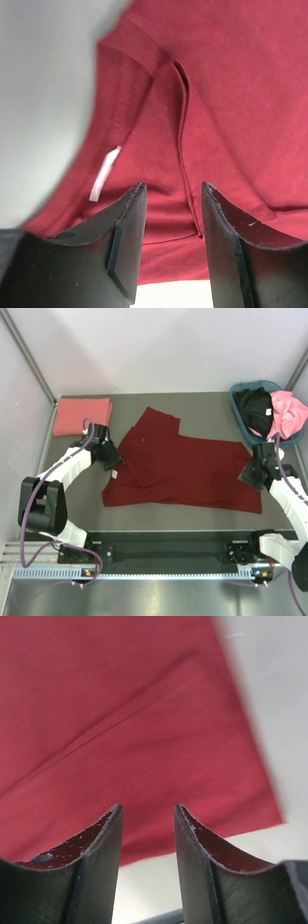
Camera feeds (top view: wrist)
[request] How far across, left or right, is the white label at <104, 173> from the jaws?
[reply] Approximately 0.054m to the left.
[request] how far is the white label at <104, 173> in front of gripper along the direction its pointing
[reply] Estimated 0.034m.
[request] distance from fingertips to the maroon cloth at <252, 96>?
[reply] Approximately 0.118m.
